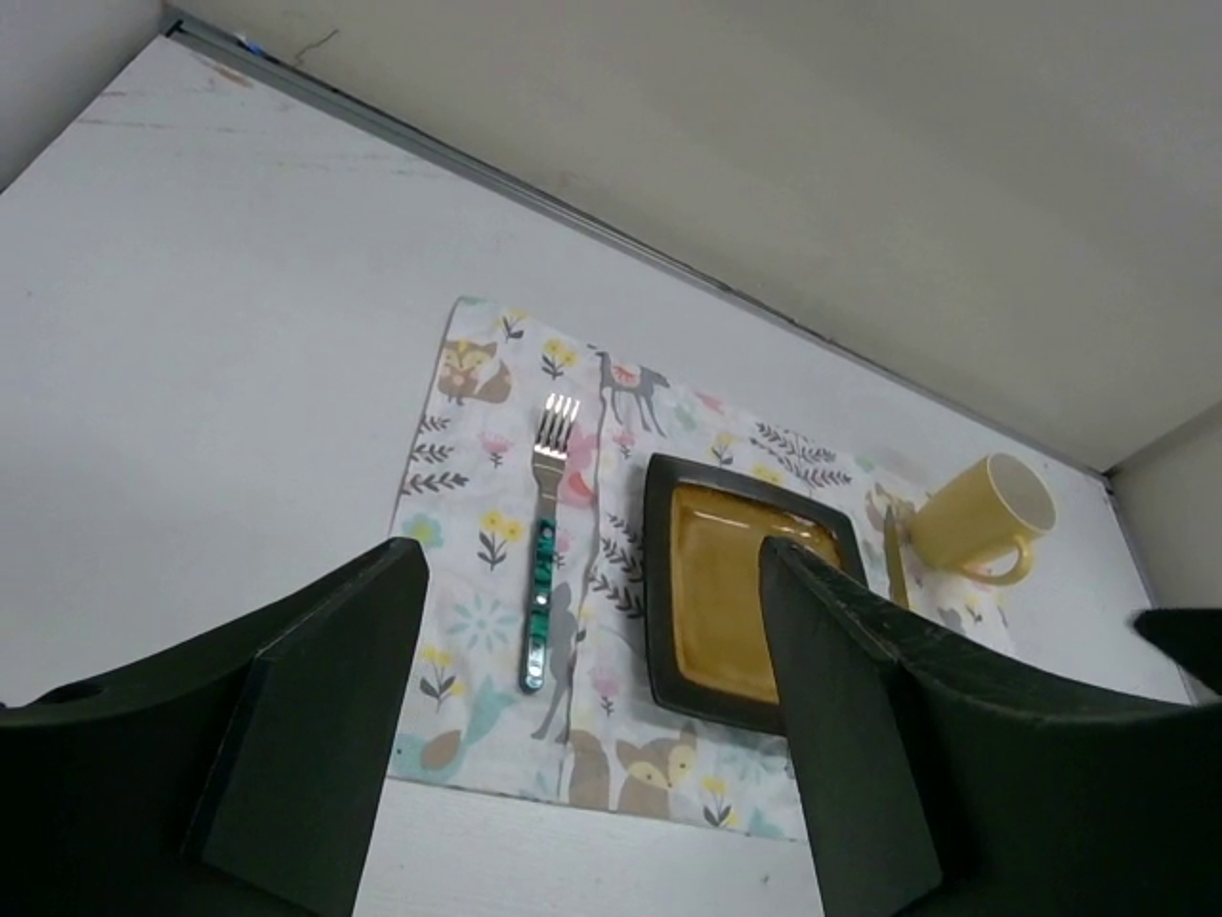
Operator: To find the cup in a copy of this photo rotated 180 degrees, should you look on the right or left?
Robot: left
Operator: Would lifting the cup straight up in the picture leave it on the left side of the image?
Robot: no
